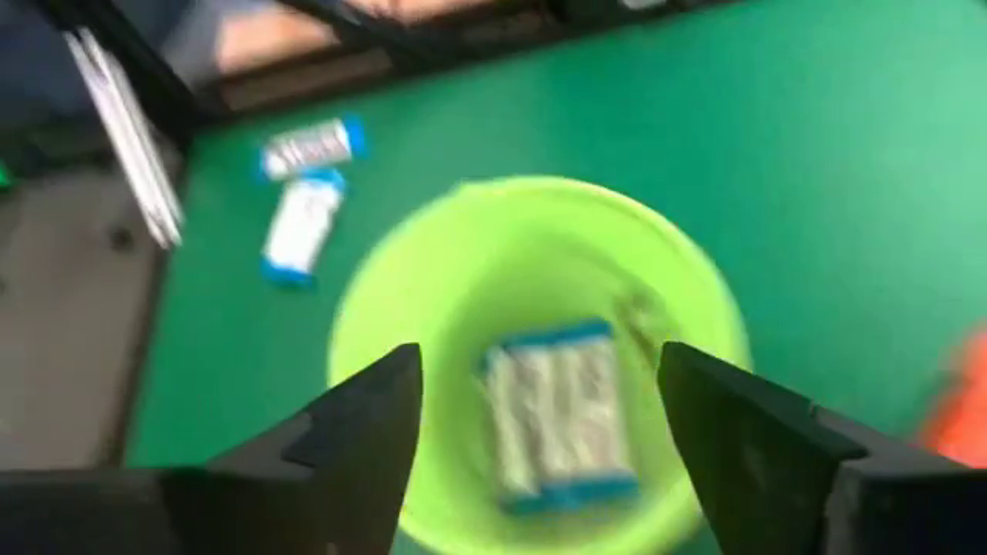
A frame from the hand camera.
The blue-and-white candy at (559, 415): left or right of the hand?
right
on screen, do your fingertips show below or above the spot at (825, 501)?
above
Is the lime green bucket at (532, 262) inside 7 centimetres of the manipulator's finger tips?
no
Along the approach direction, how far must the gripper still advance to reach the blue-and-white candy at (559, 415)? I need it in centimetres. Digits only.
12.1
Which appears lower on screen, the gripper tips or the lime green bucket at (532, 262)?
the gripper tips
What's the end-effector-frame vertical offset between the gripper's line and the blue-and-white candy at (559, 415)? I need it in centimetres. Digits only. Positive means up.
-10.0
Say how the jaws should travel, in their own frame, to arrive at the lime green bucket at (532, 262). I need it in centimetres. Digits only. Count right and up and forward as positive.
0.4, -2.5, 14.5
